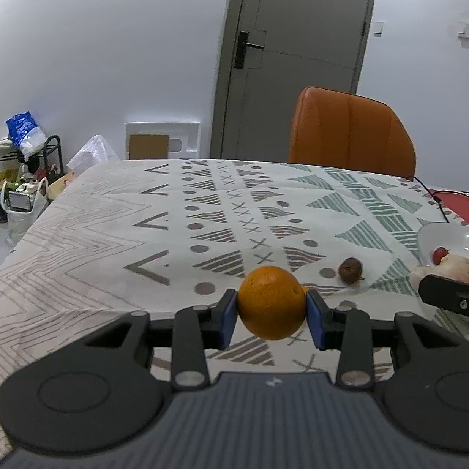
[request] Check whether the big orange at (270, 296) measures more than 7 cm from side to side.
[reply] no
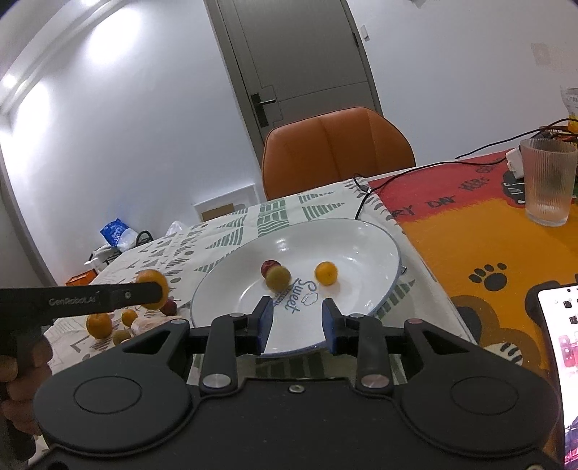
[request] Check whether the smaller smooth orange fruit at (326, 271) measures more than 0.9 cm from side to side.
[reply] yes
